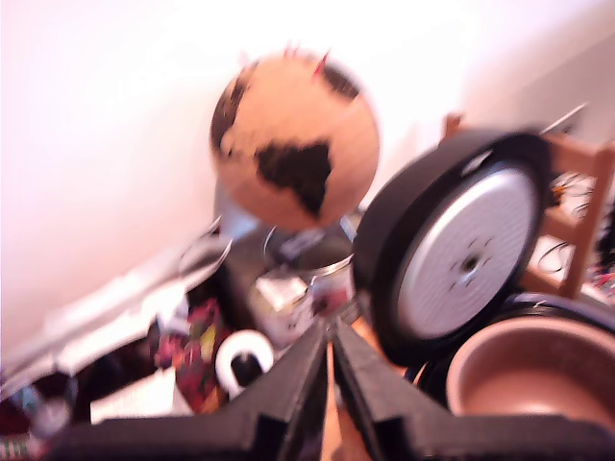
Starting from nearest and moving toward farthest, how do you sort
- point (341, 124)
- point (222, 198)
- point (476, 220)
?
point (476, 220), point (341, 124), point (222, 198)

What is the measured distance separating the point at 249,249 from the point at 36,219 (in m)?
0.31

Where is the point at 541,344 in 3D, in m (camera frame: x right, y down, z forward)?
(0.232, 0.116, 0.440)

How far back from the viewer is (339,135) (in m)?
0.52

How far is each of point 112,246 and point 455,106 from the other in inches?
29.56

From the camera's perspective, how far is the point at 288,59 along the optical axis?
1.734 feet

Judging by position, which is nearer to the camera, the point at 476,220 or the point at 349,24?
the point at 476,220

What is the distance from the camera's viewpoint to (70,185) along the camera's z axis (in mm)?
589

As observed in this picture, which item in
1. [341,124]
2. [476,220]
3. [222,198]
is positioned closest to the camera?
[476,220]

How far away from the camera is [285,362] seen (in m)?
0.10

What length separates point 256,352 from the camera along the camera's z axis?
1.918ft

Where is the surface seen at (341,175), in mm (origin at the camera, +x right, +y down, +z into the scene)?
(38, -66, 535)

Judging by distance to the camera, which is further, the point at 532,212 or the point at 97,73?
the point at 97,73

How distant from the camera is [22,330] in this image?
2.062ft

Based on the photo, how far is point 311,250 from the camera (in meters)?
0.70

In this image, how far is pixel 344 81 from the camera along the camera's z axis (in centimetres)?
53.1

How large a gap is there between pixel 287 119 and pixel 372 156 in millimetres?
125

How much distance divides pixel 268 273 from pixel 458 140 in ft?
1.36

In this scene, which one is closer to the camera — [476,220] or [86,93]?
[476,220]

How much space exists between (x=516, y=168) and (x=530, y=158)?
18mm

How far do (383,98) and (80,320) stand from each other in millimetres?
640

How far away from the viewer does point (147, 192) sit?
2.136 feet

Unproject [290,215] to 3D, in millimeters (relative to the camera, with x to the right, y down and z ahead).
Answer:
(-26, -17, 562)
